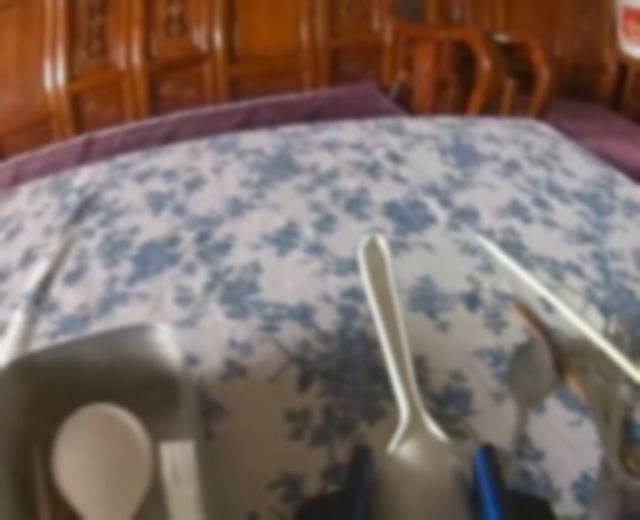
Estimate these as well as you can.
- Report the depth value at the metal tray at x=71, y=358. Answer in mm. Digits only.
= 230
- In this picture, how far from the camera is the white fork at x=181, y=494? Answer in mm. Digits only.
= 197
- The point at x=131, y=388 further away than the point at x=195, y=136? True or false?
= False
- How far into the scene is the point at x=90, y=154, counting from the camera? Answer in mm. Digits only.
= 972
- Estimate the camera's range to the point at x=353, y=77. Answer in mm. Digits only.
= 1236
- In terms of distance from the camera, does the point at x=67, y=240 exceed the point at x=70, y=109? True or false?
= False
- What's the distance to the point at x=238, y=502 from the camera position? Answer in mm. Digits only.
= 205
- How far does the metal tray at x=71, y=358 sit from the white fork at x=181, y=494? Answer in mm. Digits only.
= 98
